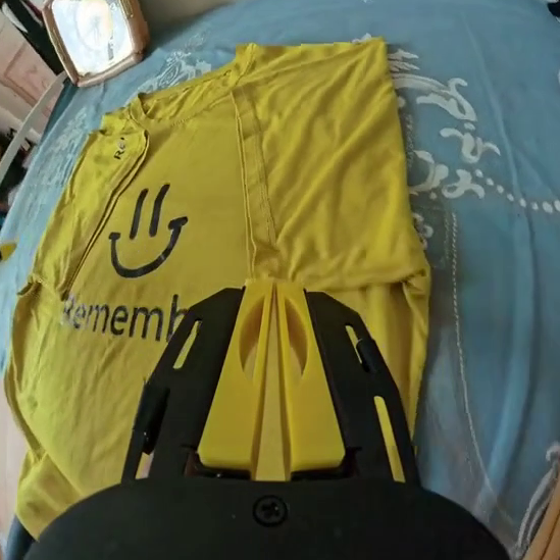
In this photo, of the spot at pixel (481, 465) and the spot at pixel (364, 59), the one closer to the camera is the spot at pixel (481, 465).
The spot at pixel (452, 264) is at a depth of 206 millimetres.
Looking at the spot at pixel (26, 315) and the spot at pixel (465, 151), what sits nearer the lens is the spot at pixel (465, 151).
The direct distance between the spot at pixel (465, 151) and the spot at pixel (253, 82) works out to 284 millimetres.
